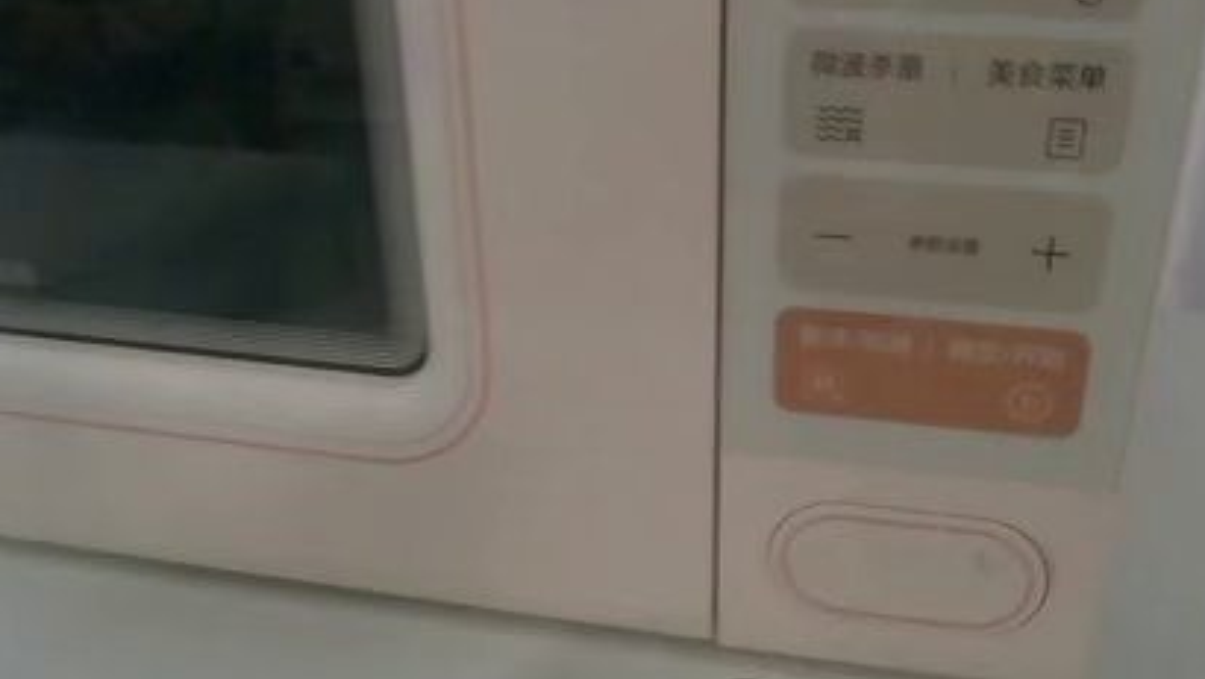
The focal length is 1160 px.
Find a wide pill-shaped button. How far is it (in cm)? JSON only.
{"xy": [909, 565], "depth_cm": 24.1}
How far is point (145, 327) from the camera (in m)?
0.262
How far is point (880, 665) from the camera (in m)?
0.254
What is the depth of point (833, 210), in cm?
21.0
